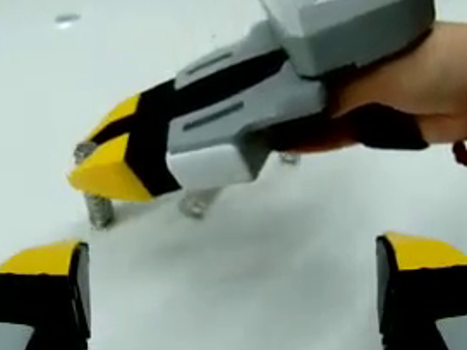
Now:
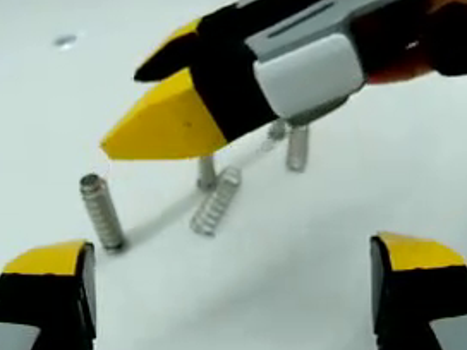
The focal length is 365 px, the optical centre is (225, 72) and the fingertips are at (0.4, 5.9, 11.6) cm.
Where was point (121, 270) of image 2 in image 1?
[109, 245]
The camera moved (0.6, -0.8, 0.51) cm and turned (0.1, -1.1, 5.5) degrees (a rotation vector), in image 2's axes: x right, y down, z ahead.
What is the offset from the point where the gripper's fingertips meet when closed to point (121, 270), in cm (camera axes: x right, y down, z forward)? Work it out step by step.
In image 1: (109, 245)
Lens distortion: too large to triangulate
Depth ≈ 18.5 cm
Right of the camera ≈ -6.1 cm
Down from the camera ≈ 11.6 cm
From the fingertips = (right, down, depth) − fingertips = (-6.1, 11.6, 18.5) − (0.4, 5.9, 11.6) = (-6.5, 5.7, 6.9) cm
Between the fingers? no
